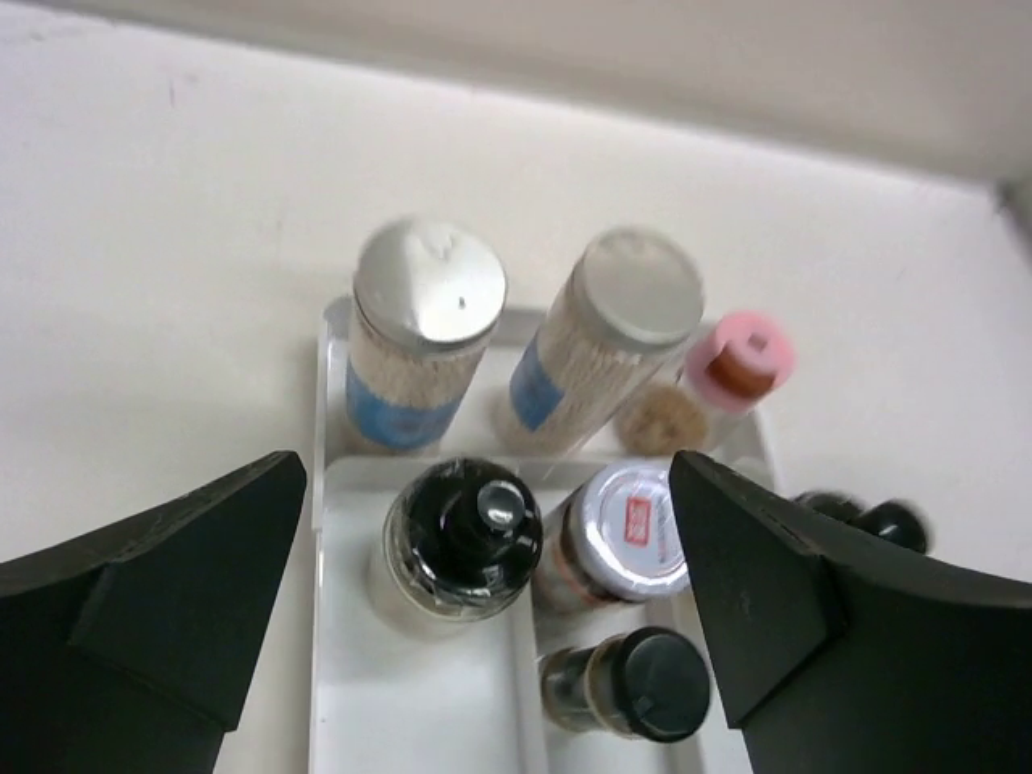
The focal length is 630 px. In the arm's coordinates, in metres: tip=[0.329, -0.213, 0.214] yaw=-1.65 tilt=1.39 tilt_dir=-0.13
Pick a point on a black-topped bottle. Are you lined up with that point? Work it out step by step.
Black-topped bottle: pixel (463, 539)
Spot straight below the gripper: (425, 554)
Offset right in the picture ≈ 0.012 m
Offset up in the picture ≈ 0.004 m
Picture right, in the arm's axes = (cos(yaw), sin(yaw)) = (cos(-1.65), sin(-1.65)) = (-0.079, -0.997)
Picture up, in the arm's axes = (-sin(yaw), cos(yaw)) = (0.997, -0.079)
Move = offset right × picture right + offset up × picture up = 0.012 × (-0.079, -0.997) + 0.004 × (0.997, -0.079) = (0.003, -0.012) m
Target = tip + move = (0.329, -0.213) + (0.003, -0.012) = (0.332, -0.225) m
Length of the move = √(0.003² + (-0.012)²) = 0.012 m
Lined up (within 0.02 m)? 0.012 < 0.02, so yes
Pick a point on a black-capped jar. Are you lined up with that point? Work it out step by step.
Black-capped jar: pixel (640, 687)
Spot straight below the gripper: (425, 554)
Offset right in the picture ≈ 0.085 m
Offset up in the picture ≈ -0.040 m
Picture right, in the arm's axes = (cos(yaw), sin(yaw)) = (cos(-1.65), sin(-1.65)) = (-0.079, -0.997)
Picture up, in the arm's axes = (-sin(yaw), cos(yaw)) = (0.997, -0.079)
Move = offset right × picture right + offset up × picture up = 0.085 × (-0.079, -0.997) + (-0.040) × (0.997, -0.079) = (-0.047, -0.082) m
Target = tip + move = (0.329, -0.213) + (-0.047, -0.082) = (0.282, -0.295) m
Length of the move = √((-0.047)² + (-0.082)²) = 0.095 m
Lined up (within 0.02 m)? 0.095 ≥ 0.02, so no
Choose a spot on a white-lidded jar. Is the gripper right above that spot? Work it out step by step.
White-lidded jar: pixel (634, 529)
Spot straight below the gripper: (425, 554)
Offset right in the picture ≈ 0.094 m
Offset up in the picture ≈ 0.022 m
Picture right, in the arm's axes = (cos(yaw), sin(yaw)) = (cos(-1.65), sin(-1.65)) = (-0.079, -0.997)
Picture up, in the arm's axes = (-sin(yaw), cos(yaw)) = (0.997, -0.079)
Move = offset right × picture right + offset up × picture up = 0.094 × (-0.079, -0.997) + 0.022 × (0.997, -0.079) = (0.015, -0.095) m
Target = tip + move = (0.329, -0.213) + (0.015, -0.095) = (0.344, -0.308) m
Length of the move = √(0.015² + (-0.095)²) = 0.096 m
Lined up (within 0.02 m)? 0.096 ≥ 0.02, so no
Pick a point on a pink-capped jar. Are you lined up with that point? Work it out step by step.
Pink-capped jar: pixel (739, 358)
Spot straight below the gripper: (425, 554)
Offset right in the picture ≈ 0.156 m
Offset up in the picture ≈ 0.114 m
Picture right, in the arm's axes = (cos(yaw), sin(yaw)) = (cos(-1.65), sin(-1.65)) = (-0.079, -0.997)
Picture up, in the arm's axes = (-sin(yaw), cos(yaw)) = (0.997, -0.079)
Move = offset right × picture right + offset up × picture up = 0.156 × (-0.079, -0.997) + 0.114 × (0.997, -0.079) = (0.101, -0.165) m
Target = tip + move = (0.329, -0.213) + (0.101, -0.165) = (0.430, -0.378) m
Length of the move = √(0.101² + (-0.165)²) = 0.193 m
Lined up (within 0.02 m)? 0.193 ≥ 0.02, so no
